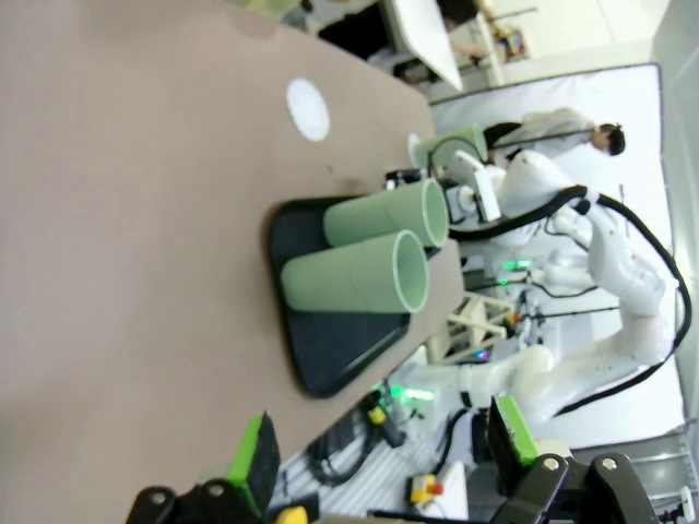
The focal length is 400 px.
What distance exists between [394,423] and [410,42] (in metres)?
1.048

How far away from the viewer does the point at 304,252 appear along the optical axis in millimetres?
523

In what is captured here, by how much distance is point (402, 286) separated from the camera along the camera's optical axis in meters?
0.459

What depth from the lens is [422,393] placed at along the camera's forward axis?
983 millimetres

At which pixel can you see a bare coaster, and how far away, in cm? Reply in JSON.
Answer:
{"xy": [308, 109], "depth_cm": 56.5}

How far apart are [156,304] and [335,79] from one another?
19.69 inches

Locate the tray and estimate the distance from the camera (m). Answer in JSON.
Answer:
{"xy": [328, 366], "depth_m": 0.539}

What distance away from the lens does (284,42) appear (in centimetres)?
52.9

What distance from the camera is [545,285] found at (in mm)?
2126

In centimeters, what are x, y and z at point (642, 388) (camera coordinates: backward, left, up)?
(-269.4, -252.7, -103.6)

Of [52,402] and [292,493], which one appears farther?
[292,493]

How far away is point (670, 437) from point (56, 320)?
4.506m

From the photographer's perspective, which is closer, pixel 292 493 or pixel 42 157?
pixel 42 157

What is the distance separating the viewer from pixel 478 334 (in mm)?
2042

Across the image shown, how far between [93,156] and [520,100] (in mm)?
2837

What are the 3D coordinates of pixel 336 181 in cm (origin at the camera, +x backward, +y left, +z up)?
(-60.9, 2.2, 13.5)

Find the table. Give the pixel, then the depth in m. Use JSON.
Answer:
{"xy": [131, 217], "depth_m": 0.317}

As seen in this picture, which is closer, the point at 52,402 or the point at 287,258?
the point at 52,402

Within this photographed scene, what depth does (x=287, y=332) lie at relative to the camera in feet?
1.568

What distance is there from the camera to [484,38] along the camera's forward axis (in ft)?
8.481
